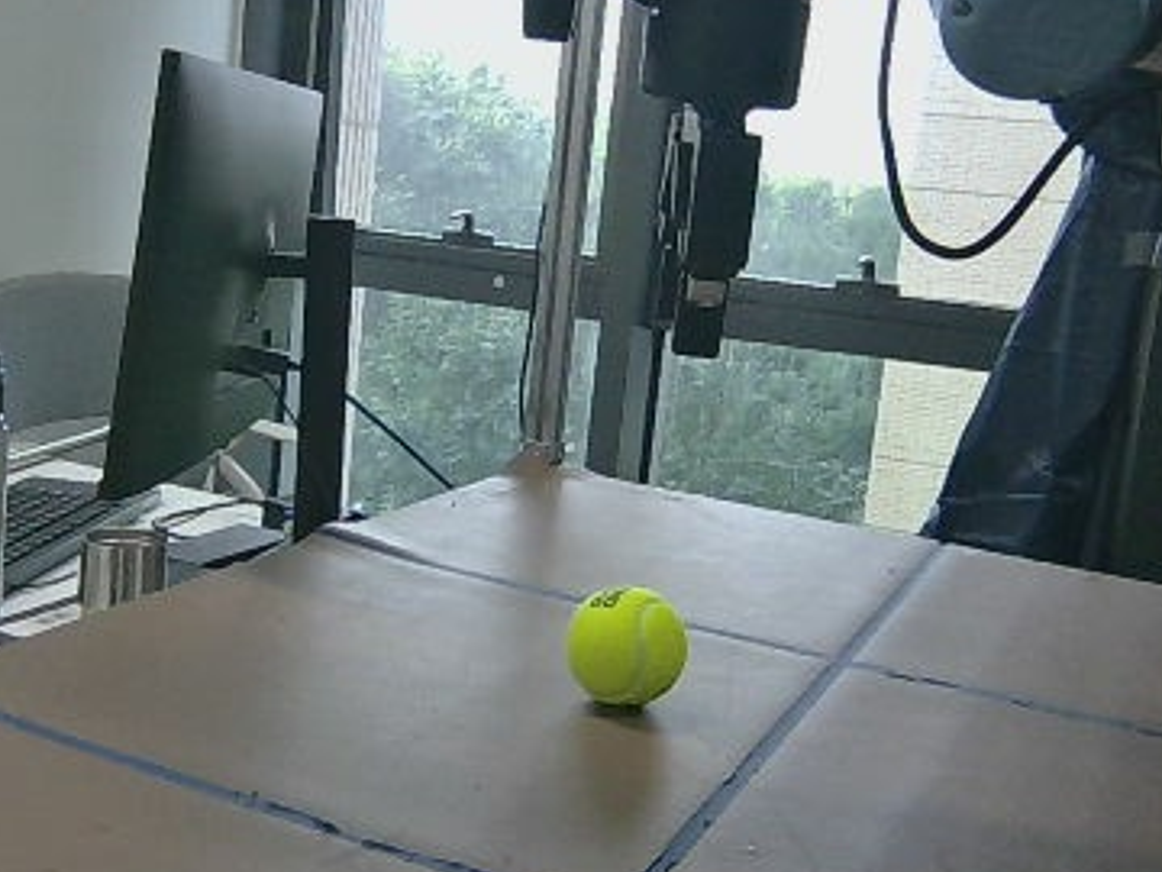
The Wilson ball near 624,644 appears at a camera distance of 810 mm.
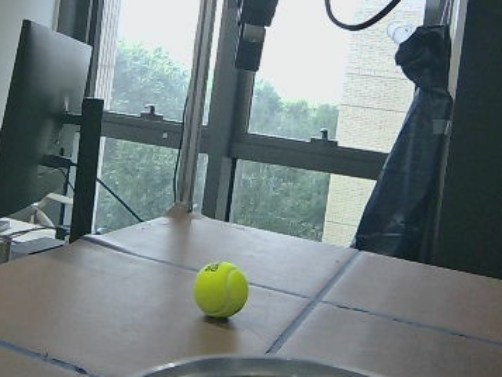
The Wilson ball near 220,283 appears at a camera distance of 773 mm.
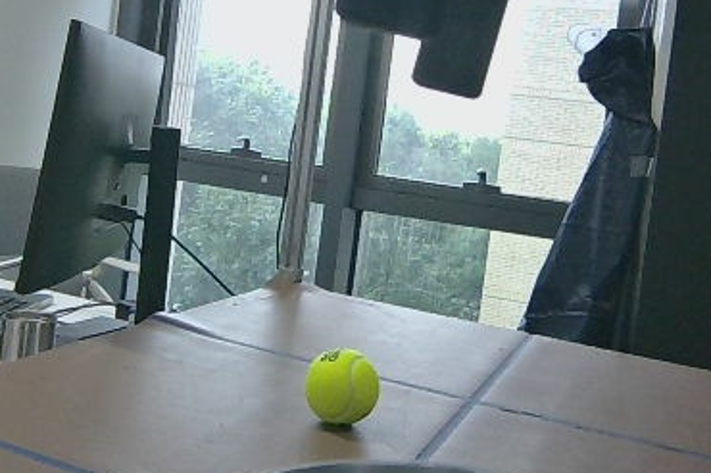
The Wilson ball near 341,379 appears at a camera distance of 775 mm.
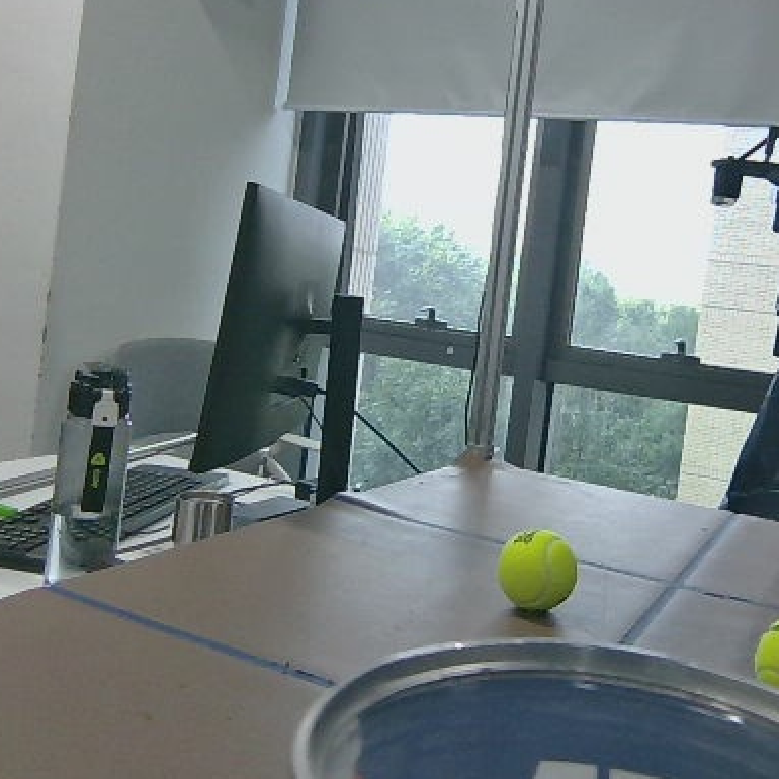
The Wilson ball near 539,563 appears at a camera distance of 764 mm.
